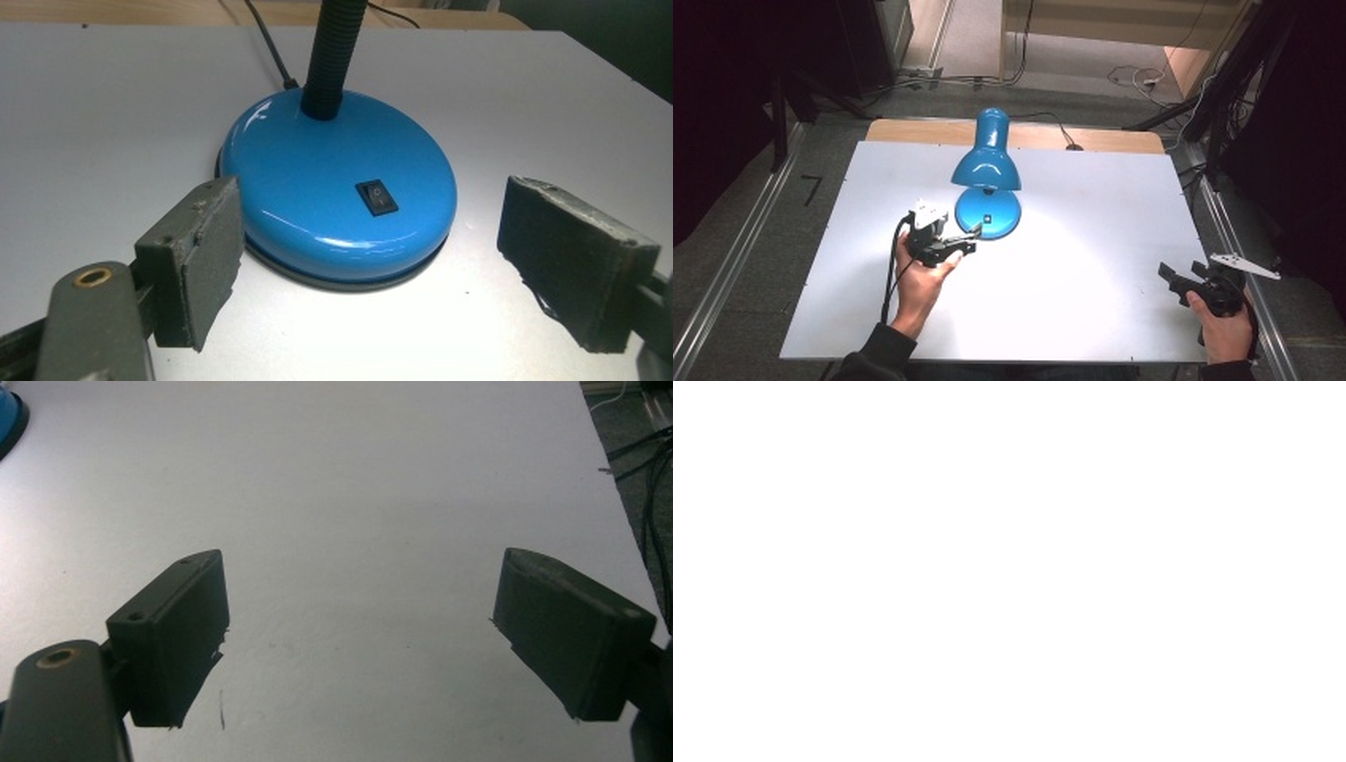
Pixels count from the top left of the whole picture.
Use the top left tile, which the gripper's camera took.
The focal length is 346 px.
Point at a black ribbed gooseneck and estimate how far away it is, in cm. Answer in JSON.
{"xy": [333, 56], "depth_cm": 18.3}
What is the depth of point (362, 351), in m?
0.149
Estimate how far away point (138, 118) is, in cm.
21.2
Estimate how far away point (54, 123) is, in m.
0.195
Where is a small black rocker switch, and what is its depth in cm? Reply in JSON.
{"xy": [376, 195], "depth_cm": 17.6}
